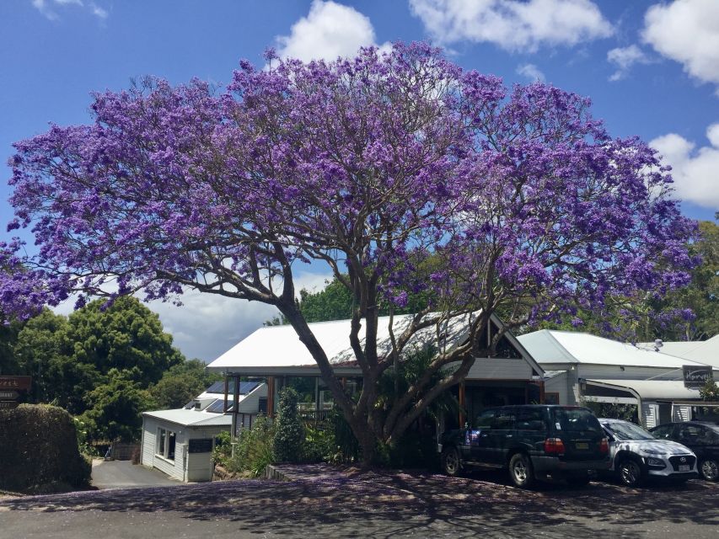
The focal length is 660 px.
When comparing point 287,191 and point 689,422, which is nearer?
point 287,191

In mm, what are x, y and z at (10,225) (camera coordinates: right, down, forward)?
(-8773, -1113, 16594)

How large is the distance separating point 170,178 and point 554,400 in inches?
731

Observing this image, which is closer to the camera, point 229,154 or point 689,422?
point 229,154

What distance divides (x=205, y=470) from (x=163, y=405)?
62.0 ft

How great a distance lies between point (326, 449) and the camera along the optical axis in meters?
19.9

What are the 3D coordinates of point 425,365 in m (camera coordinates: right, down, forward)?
(1.90, 2.78, 19.03)

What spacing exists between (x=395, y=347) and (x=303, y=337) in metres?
2.55

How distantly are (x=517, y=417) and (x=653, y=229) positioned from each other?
5.50 meters

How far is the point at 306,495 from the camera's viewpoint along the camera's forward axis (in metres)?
14.1

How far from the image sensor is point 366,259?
17859 millimetres

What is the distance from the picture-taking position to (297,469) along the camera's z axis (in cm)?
1823

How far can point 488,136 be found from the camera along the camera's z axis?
17.1m

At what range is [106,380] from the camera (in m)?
44.0

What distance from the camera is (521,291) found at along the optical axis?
16.0 meters

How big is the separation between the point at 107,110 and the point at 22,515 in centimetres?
956

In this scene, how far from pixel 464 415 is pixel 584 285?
6305 millimetres

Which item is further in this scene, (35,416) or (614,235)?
(35,416)

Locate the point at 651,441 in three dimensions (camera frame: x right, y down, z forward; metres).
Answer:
(7.28, 4.31, 16.48)

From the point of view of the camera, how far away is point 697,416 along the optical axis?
24578 mm

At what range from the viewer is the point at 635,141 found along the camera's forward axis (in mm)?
16484
